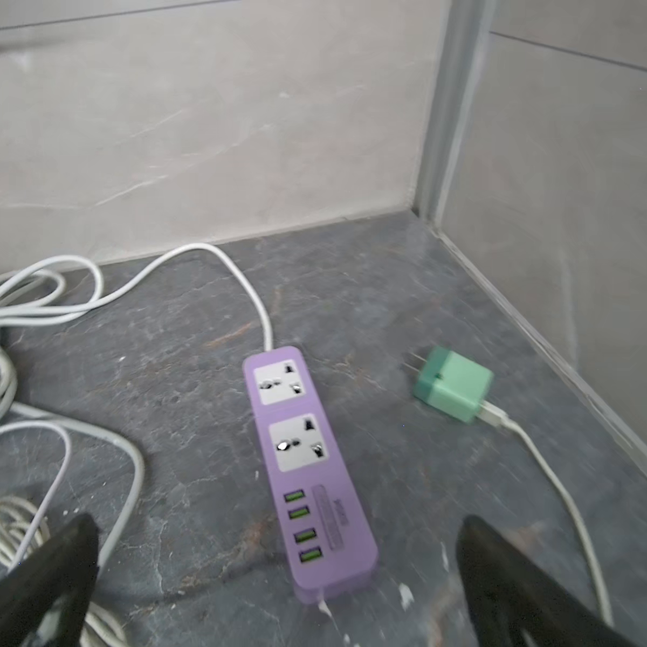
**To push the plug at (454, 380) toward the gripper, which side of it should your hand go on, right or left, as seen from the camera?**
right

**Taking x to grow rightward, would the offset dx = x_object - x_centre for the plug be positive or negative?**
positive

